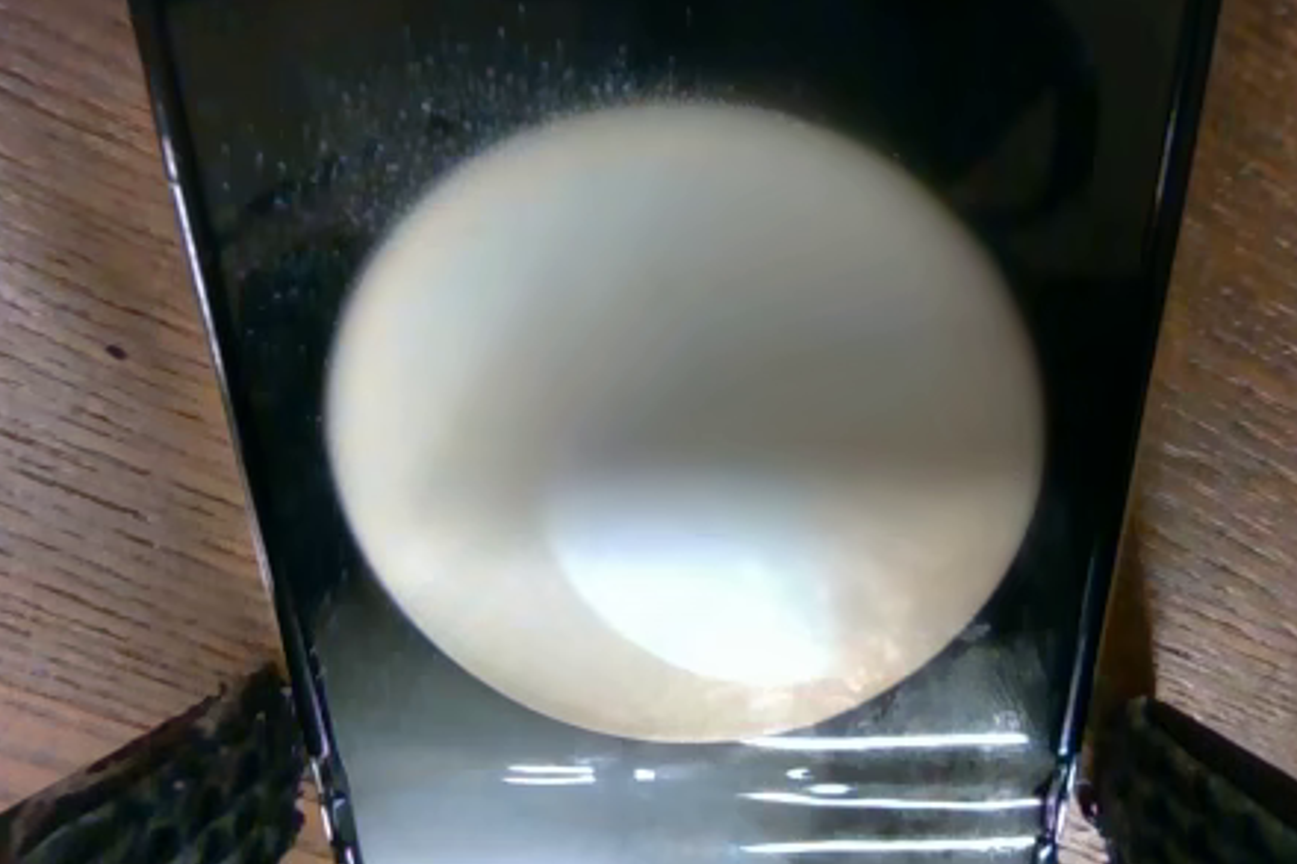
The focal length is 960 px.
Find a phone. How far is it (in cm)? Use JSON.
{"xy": [384, 16], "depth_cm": 6.8}
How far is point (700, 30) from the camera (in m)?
0.07
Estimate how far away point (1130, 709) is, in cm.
9.4
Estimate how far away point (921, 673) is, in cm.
9.1
